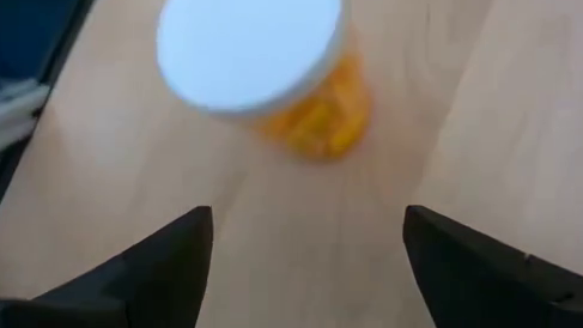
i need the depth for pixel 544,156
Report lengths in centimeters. Around 11.5 centimeters
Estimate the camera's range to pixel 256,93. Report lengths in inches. Around 3.1 inches
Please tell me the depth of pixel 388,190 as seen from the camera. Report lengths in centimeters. Around 12.8 centimeters
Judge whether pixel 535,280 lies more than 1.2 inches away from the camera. Yes
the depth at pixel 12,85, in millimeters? Around 197 millimeters
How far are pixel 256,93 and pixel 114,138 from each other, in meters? Around 0.120 meters
